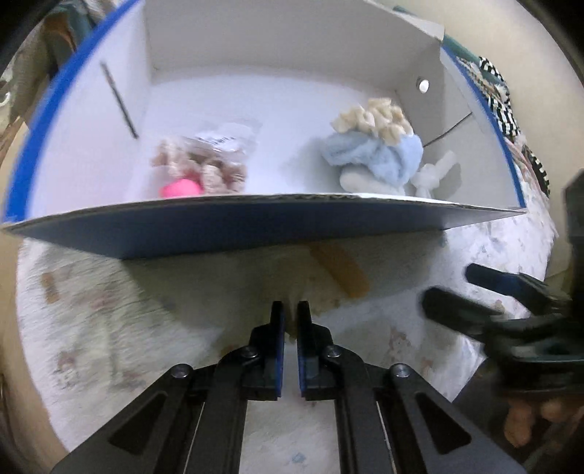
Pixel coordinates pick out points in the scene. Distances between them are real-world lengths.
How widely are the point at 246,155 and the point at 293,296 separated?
0.12m

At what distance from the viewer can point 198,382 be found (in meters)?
0.07

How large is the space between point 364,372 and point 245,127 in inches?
7.92

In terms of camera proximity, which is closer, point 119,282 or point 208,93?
point 119,282

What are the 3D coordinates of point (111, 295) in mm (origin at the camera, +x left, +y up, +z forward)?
(131, -35, 124)

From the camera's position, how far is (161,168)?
15.7cm

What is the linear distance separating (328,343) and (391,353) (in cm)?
11.5

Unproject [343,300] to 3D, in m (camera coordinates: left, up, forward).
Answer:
(-0.042, -0.041, 0.170)

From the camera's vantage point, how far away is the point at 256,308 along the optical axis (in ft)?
0.50

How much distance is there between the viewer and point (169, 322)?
0.13 m

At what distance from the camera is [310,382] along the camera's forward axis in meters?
0.07

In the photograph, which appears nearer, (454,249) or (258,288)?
(258,288)

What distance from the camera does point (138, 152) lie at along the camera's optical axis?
0.15m

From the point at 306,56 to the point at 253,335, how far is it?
0.29 m

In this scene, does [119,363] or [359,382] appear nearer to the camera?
[359,382]

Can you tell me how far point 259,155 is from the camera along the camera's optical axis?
179 mm

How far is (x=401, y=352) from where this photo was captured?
0.538 feet

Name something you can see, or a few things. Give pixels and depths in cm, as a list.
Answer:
- patterned blanket (110, 328): 11.7 cm
- pink ball (181, 189): 12.2 cm
- tan strip (343, 270): 17.7 cm
